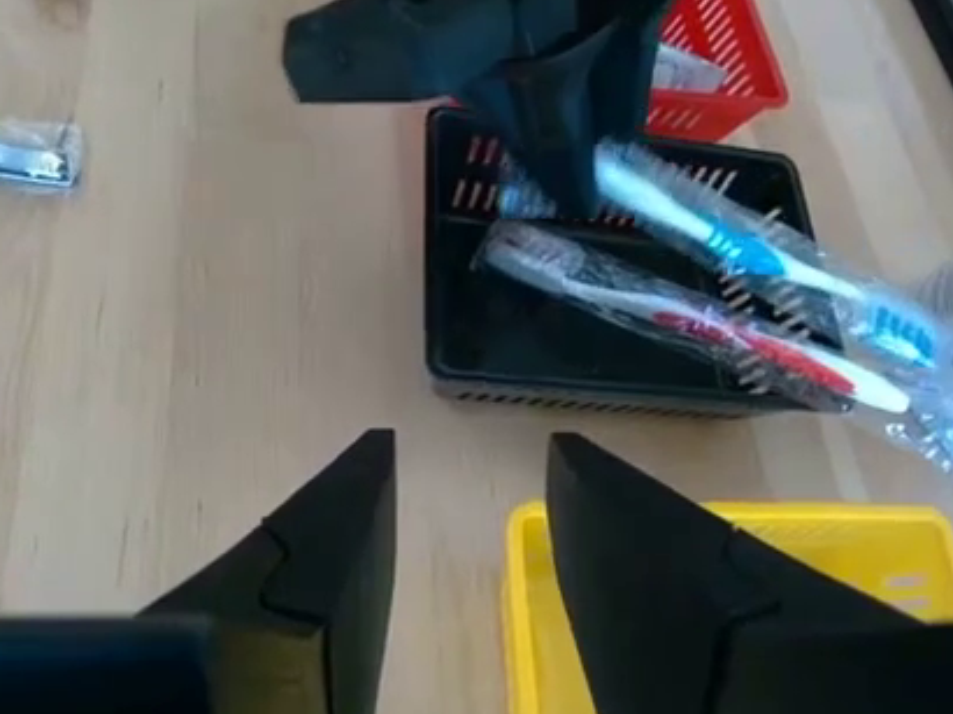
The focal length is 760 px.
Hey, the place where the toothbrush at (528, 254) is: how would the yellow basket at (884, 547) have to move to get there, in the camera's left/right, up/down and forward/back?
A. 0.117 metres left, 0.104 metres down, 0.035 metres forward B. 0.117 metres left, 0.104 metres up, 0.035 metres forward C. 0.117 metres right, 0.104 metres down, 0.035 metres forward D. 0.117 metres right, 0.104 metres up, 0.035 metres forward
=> B
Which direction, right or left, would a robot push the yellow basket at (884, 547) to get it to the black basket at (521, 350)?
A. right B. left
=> B
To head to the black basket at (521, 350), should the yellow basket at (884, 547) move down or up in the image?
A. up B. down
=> A
